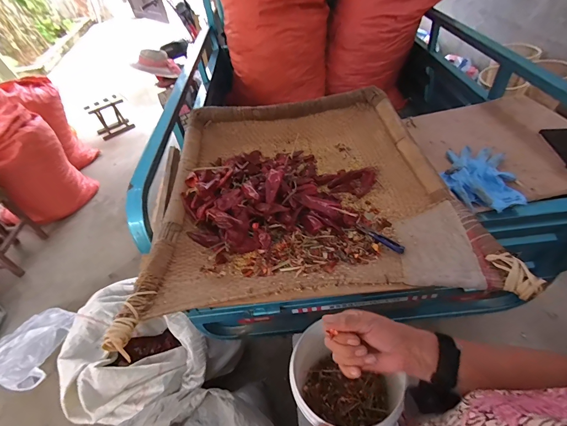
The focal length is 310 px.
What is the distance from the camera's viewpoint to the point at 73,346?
46.21 inches

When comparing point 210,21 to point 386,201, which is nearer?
point 386,201

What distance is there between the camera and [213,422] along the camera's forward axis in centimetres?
75.9

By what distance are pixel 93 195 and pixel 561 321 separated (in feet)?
9.438

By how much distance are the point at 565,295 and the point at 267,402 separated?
1394 millimetres

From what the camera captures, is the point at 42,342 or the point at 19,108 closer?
the point at 42,342

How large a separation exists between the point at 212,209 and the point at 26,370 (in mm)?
1464

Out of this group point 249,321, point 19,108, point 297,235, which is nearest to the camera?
point 297,235

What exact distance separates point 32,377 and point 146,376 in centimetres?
71.5

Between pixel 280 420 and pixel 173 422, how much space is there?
2.019 ft

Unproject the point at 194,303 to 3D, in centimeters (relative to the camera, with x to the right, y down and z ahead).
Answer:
(-15.2, 15.4, 52.4)

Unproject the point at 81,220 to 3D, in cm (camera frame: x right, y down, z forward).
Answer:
(-143.7, 5.3, 218.7)

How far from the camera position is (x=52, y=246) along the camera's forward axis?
2.045m

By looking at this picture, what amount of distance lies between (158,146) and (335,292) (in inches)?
23.24

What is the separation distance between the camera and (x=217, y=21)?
1.781 metres

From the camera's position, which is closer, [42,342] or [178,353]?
[178,353]

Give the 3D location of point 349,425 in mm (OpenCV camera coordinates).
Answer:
(153, 493, 716)

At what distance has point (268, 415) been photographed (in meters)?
1.168

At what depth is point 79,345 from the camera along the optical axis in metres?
1.177

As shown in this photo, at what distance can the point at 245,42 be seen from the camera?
4.798ft

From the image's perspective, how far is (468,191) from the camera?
2.377ft

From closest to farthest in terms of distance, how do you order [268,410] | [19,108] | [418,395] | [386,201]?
[418,395]
[386,201]
[268,410]
[19,108]

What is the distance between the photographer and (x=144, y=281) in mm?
541
